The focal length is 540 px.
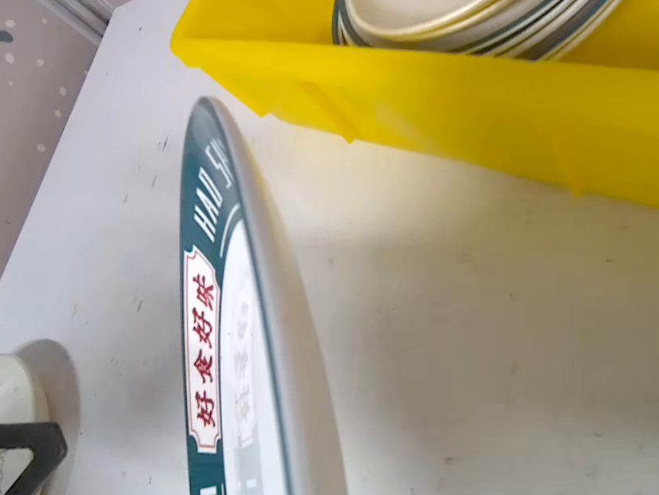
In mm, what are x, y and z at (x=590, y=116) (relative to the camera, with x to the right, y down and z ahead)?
(85, -39, 172)

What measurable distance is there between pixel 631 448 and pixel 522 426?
43 millimetres

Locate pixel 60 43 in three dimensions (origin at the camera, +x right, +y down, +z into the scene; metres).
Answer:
(-0.357, -0.253, 0.739)

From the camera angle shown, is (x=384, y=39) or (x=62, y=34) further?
(x=62, y=34)

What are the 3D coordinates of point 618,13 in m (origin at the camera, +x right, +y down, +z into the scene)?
(0.150, -0.112, 0.276)

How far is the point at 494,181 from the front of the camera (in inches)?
11.39

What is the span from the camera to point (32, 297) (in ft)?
1.832

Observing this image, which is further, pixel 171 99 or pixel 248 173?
pixel 171 99

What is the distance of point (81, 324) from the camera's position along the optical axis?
0.483 metres

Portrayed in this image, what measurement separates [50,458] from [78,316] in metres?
0.270

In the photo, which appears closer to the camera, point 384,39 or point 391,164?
point 384,39

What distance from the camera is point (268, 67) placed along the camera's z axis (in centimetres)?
28.8

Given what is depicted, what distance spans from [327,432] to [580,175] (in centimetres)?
20.3

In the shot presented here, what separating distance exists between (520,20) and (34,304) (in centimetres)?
50.8

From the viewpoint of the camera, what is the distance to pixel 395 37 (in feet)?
0.926

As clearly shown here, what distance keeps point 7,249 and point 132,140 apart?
0.270 m

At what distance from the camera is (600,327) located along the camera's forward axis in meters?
0.231

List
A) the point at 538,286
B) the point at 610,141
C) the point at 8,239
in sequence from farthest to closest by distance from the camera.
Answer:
the point at 8,239 > the point at 538,286 > the point at 610,141

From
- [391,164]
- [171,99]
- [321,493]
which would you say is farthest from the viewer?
[171,99]

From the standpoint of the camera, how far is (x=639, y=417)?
209mm

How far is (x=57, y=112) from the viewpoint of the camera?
0.738 meters

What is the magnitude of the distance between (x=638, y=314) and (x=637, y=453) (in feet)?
0.174

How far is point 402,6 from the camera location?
11.86 inches
